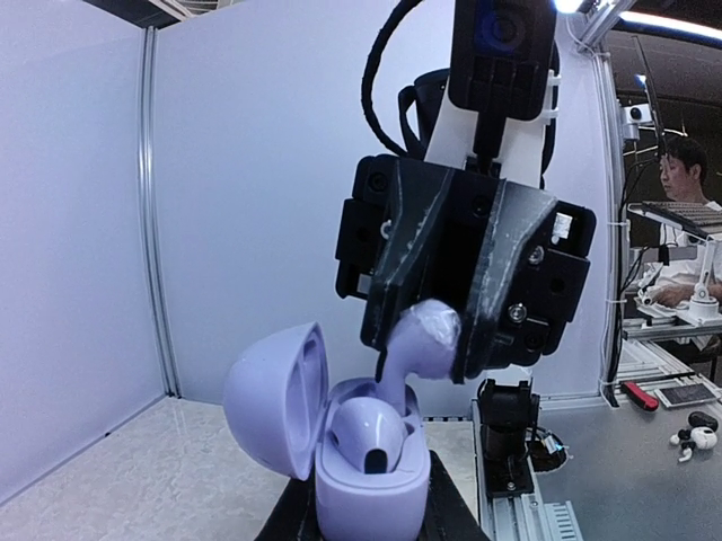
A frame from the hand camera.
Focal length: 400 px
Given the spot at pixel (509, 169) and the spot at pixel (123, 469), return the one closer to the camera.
the spot at pixel (509, 169)
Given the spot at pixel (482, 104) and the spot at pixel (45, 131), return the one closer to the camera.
the spot at pixel (482, 104)
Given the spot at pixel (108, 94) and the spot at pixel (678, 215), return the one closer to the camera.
the spot at pixel (678, 215)
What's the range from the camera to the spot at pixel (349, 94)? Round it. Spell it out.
seventy-four centimetres
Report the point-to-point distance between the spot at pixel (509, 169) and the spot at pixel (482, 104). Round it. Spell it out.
four centimetres
